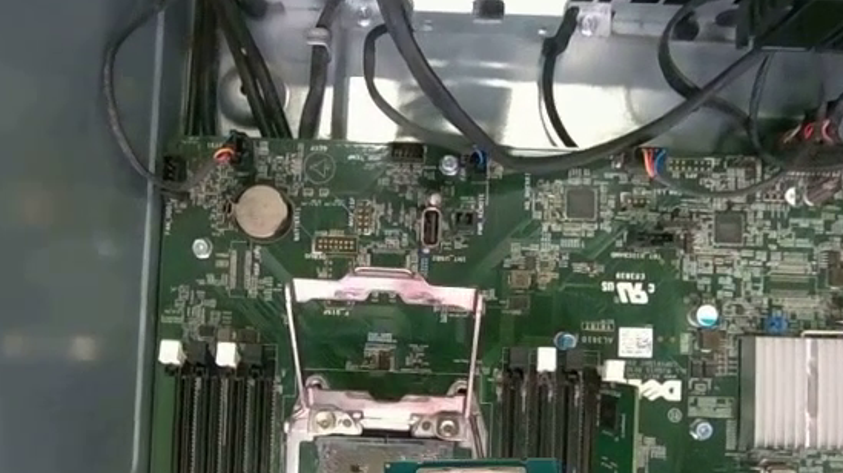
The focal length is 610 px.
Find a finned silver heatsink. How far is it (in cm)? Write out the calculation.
Position in the image: (806, 392)
Edges: (806, 337), (806, 449)
Apparent size = 449 - 337 = 112 px
Physical size ≈ 4.1 cm
Distance from the camera = focal length · physical size / apparent size = 610 · 4.1 / 112 = 22.3 cm
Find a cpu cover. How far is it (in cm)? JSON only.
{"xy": [384, 294], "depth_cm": 23.5}
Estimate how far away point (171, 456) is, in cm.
23.0
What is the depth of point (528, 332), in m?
0.234
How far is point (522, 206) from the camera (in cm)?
23.7
